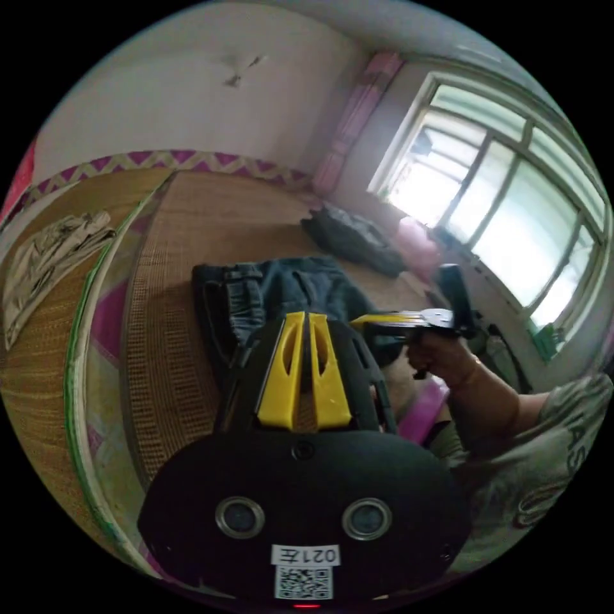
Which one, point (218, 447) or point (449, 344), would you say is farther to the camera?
point (449, 344)

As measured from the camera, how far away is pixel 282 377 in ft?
0.252

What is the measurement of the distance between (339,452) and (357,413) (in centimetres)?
2.0

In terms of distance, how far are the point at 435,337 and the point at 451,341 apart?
0.096ft

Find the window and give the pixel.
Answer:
(499, 211)

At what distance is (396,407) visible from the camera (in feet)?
1.058

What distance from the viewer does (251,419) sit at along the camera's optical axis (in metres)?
0.060

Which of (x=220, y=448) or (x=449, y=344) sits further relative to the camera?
(x=449, y=344)

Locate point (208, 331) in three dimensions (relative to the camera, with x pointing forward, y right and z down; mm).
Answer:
(266, -167, 30)

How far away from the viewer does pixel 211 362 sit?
0.248 meters

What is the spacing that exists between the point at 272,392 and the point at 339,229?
687 millimetres

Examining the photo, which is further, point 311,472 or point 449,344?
point 449,344

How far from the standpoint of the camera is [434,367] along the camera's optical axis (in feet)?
0.783

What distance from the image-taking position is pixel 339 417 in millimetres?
62

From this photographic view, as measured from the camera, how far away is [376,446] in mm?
46

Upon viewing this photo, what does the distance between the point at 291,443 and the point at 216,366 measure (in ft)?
0.782

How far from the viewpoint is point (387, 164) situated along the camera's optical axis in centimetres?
134.5

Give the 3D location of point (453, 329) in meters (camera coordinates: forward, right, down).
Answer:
(0.204, 0.195, 0.022)

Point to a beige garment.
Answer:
[51,256]

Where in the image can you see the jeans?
(281, 288)
